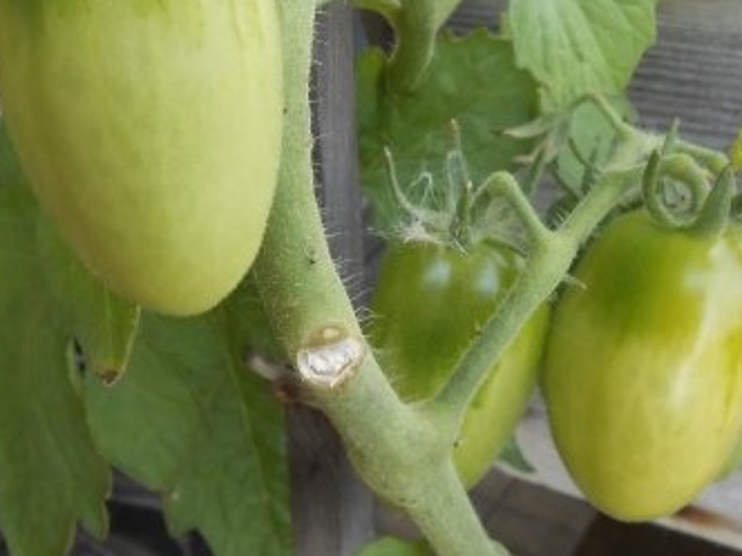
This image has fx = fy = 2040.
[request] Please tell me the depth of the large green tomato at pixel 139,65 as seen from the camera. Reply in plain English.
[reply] About 28.4 centimeters from the camera.
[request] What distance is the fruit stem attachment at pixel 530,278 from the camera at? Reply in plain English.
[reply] I'd estimate 39.5 centimeters.
